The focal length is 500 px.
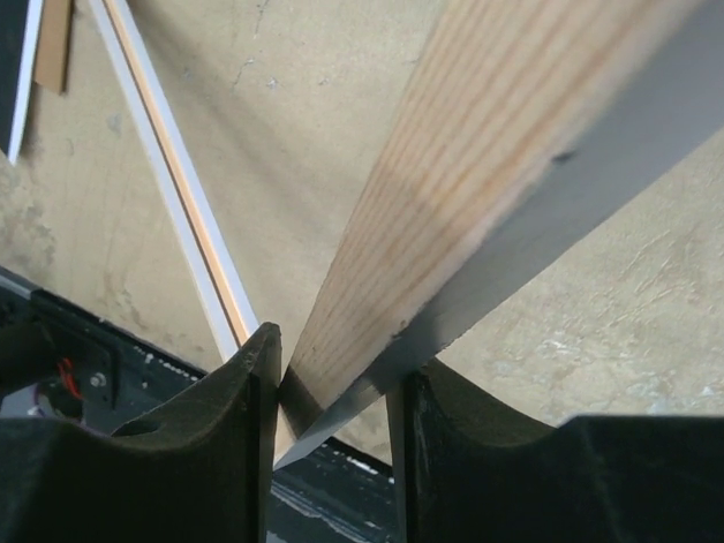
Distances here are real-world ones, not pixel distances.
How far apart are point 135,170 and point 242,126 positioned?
0.112 m

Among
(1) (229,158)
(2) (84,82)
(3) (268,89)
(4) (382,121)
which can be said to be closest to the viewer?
(4) (382,121)

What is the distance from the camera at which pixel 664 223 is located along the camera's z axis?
0.777 ft

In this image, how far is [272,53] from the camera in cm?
30.1

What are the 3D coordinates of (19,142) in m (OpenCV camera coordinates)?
(-0.296, -0.111, 0.417)

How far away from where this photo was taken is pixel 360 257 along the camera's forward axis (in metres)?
0.090

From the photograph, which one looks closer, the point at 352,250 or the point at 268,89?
the point at 352,250

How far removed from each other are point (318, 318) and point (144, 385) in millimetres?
396

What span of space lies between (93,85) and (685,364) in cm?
42.7

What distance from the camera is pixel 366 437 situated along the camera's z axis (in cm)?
35.0

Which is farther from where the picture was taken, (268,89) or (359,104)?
(268,89)

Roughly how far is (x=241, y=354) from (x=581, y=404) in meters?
0.227

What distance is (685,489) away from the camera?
31mm

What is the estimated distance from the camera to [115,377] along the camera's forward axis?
45.7cm

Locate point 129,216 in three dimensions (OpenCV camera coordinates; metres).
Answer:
(-0.188, -0.045, 0.396)

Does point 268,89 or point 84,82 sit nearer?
point 268,89

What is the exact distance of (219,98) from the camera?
327mm

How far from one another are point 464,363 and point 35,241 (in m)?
0.418

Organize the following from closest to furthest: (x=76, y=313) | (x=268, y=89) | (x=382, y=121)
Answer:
(x=382, y=121)
(x=268, y=89)
(x=76, y=313)

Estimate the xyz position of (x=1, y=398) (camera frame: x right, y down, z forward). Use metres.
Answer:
(-0.322, 0.113, 0.427)

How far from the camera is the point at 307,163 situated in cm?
31.1

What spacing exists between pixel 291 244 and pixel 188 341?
142 millimetres

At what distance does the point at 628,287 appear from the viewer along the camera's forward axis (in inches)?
9.88
